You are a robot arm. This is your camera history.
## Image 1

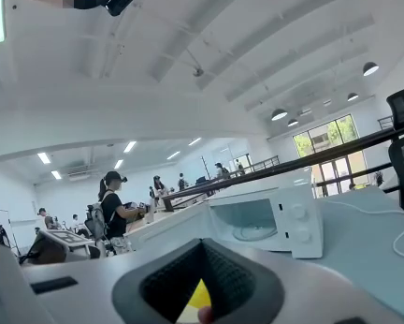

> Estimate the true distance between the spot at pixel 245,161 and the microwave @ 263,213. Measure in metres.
4.93 m
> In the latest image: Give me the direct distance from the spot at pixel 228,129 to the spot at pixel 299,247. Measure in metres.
4.63 m
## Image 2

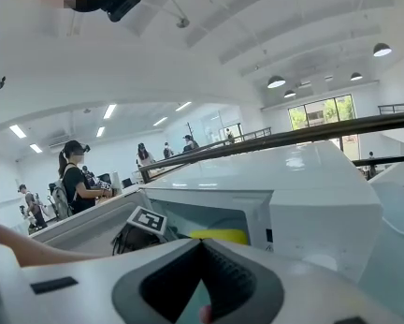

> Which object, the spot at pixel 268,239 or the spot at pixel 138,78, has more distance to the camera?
the spot at pixel 138,78
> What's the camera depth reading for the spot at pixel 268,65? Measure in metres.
4.41 m
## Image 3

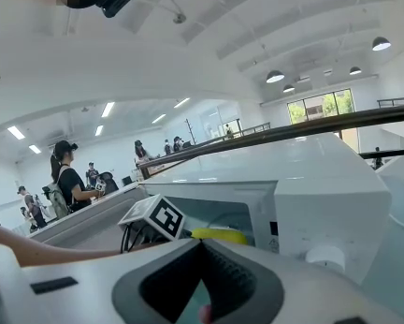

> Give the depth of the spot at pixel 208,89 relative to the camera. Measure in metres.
3.77 m
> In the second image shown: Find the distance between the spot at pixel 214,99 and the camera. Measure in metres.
3.93 m
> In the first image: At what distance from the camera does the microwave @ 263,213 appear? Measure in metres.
0.69 m
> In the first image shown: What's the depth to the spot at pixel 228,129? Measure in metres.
4.72 m
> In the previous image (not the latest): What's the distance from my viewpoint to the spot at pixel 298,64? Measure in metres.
4.24 m
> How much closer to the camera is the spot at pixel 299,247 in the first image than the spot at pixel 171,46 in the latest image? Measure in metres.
2.63 m
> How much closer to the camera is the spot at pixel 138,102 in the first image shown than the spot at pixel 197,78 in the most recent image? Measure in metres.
0.71 m
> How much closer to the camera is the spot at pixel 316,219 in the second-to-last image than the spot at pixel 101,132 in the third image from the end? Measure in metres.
2.02 m
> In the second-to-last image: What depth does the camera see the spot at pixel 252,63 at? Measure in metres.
4.38 m
